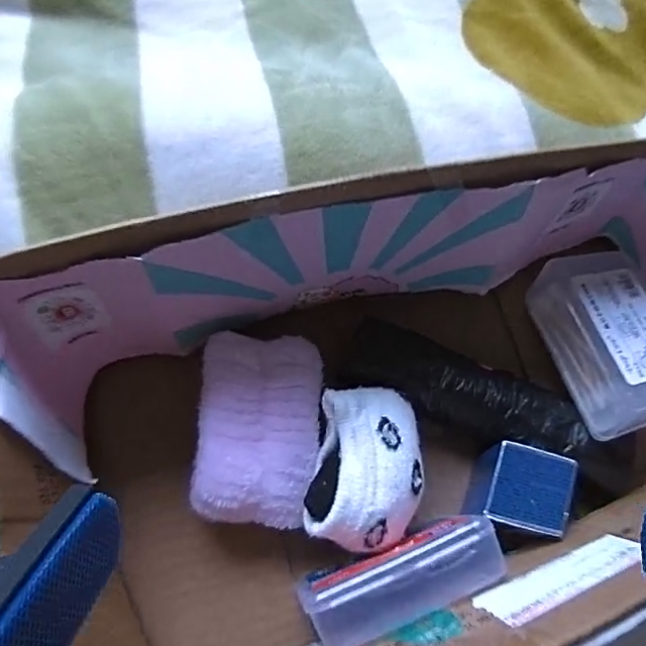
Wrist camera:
Prompt: If the pink sock roll at 251,441 shifted slightly left in the frame, would the horizontal distance between the pink sock roll at 251,441 and the small blue cube at 524,488 shrink?
Response: No.

Prompt: A person stands across from the camera looking straight at it. To that person, is the small blue cube at 524,488 on the left or right side of the white panda-print sock at 368,471?
Response: Left.

Prompt: Measuring each object's horizontal distance from the right edge of the image, which is closer, the white panda-print sock at 368,471 or the black roll at 483,395?
Response: The black roll.

Prompt: Would pushing the black roll at 483,395 to the right, as seen from the camera, move it toward the pink sock roll at 251,441?
Response: No.

